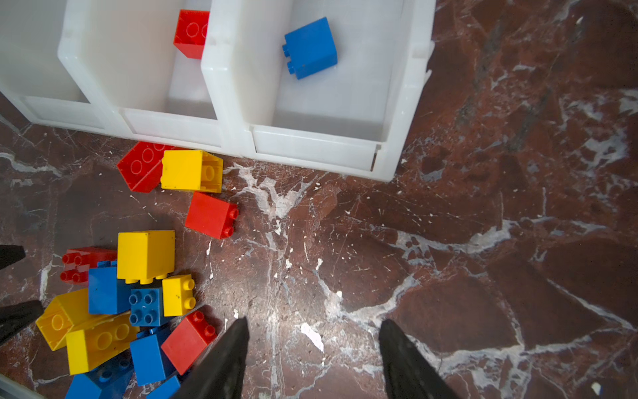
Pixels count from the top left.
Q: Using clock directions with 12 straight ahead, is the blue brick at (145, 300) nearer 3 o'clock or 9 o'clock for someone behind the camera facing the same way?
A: 9 o'clock
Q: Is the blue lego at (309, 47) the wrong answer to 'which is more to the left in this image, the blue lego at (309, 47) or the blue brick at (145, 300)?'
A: yes
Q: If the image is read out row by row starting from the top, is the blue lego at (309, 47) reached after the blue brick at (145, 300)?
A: no
